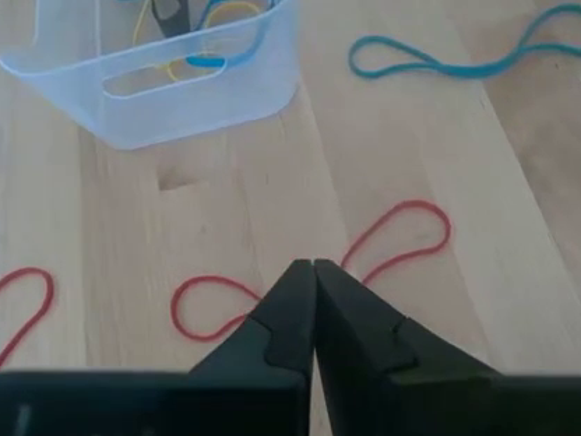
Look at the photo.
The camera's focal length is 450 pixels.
Of point [263, 30] and point [219, 280], nearest the camera position is point [263, 30].
The range from the camera to point [419, 373] is 2.4 inches.
From the lens, point [4, 348] is about 8.9 inches away.
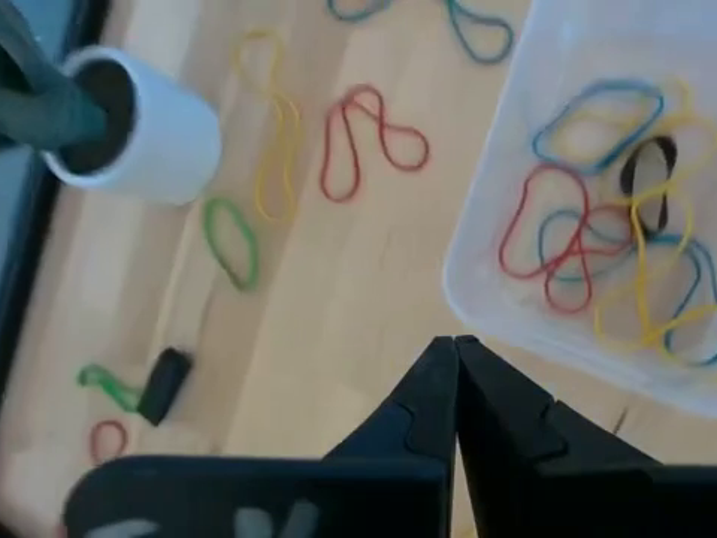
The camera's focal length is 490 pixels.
Of point [238, 256] and point [539, 151], nearest the camera position is point [539, 151].
The range from the camera to point [669, 251] is 9.8 inches.
From the lens, point [178, 38] is about 15.9 inches away.
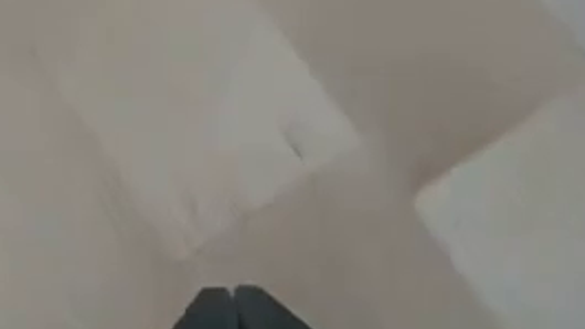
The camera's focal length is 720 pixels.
The range from the camera to point [122, 138] is 5.9 inches.
From the lens, point [477, 38] is about 6.2 inches away.
